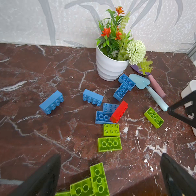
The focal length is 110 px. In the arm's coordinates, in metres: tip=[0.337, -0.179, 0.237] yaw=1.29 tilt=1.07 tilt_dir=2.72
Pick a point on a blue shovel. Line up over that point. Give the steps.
Blue shovel: pixel (149, 88)
Spot straight below the gripper: (87, 171)
Error right in the image: about 0.214 m
Error up in the image: about 0.258 m
Image right, in the arm's axes = (cos(yaw), sin(yaw)) = (cos(1.29), sin(1.29)) = (0.277, 0.961)
Image up, in the arm's axes = (-sin(yaw), cos(yaw)) = (-0.961, 0.277)
Move = error right * image right + error up * image up = 0.214 * (0.277, 0.961) + 0.258 * (-0.961, 0.277) = (-0.189, 0.277) m
New position = tip + move = (0.337, -0.179) + (-0.189, 0.277) = (0.148, 0.098) m
Distance to move = sqrt((-0.189)^2 + 0.277^2) = 0.335 m
Already lined up (within 0.02 m)? 0.335 >= 0.02, so no
